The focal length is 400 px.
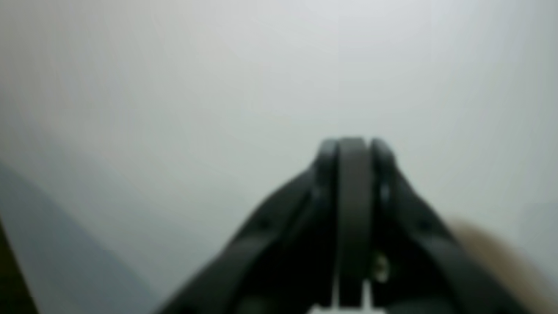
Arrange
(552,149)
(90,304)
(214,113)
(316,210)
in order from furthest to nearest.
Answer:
(90,304)
(214,113)
(552,149)
(316,210)

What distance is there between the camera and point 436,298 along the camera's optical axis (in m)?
0.069

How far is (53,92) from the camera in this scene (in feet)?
0.965

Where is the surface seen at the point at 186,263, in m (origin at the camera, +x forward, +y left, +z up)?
(0.245, 0.054, -0.064)

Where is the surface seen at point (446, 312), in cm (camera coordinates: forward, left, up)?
(6.4, -2.9, -2.7)

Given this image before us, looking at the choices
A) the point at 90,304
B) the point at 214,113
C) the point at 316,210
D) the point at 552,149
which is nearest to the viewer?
the point at 316,210

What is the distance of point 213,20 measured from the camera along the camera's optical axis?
0.210 m

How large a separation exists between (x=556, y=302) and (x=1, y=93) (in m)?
0.377

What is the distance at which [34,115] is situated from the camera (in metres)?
0.311

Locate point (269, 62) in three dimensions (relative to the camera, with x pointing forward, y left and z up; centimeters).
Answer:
(19.5, 0.3, 4.4)

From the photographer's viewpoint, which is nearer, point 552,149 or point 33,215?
point 552,149

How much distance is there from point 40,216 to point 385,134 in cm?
27.5

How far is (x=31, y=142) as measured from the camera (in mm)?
317

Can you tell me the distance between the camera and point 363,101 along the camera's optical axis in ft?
0.556

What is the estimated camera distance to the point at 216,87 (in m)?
0.214

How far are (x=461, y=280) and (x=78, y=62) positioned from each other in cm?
27.1

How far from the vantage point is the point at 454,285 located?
0.211 ft

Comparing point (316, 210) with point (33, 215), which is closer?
point (316, 210)

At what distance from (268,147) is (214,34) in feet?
0.204

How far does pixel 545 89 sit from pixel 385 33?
0.212 feet

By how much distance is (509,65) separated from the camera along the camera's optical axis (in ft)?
0.443

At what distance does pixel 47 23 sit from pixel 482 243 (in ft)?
0.954
